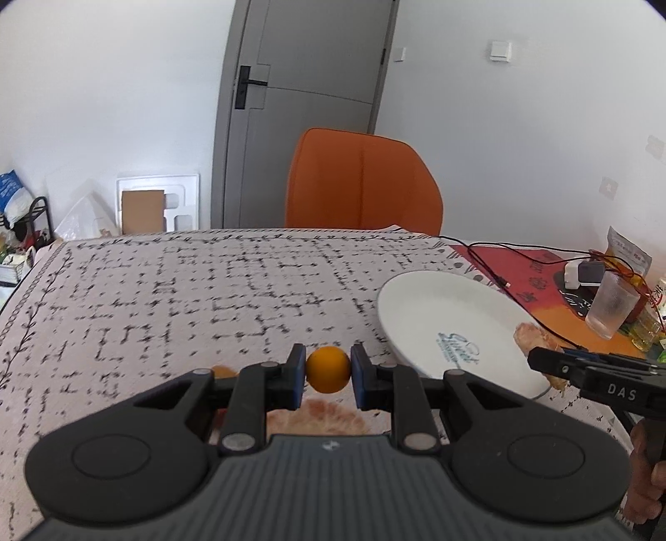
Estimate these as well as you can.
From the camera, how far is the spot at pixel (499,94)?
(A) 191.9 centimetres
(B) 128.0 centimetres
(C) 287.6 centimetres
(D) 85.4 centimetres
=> D
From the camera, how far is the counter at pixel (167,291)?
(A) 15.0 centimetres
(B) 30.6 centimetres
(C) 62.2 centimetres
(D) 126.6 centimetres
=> B
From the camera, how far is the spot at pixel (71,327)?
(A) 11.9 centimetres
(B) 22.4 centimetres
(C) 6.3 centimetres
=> B
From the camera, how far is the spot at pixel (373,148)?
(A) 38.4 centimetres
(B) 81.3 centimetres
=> B
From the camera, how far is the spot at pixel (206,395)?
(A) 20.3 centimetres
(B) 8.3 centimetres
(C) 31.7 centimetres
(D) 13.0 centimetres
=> B
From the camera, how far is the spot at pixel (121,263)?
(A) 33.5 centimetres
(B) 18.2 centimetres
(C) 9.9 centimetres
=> A
